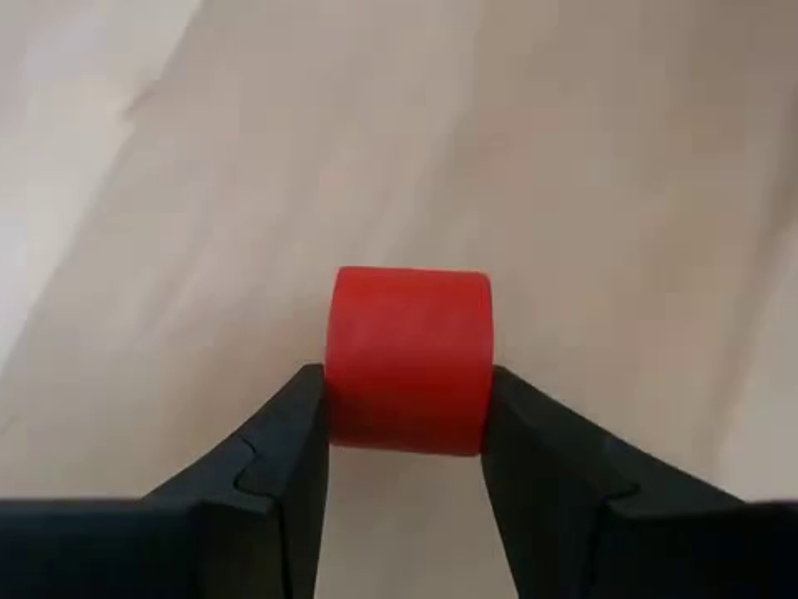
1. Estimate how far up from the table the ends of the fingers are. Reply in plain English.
The drop is 1.2 inches.
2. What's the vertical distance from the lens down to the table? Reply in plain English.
It's 5.4 inches up.
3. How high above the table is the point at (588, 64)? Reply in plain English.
Its height is 0.0 inches.
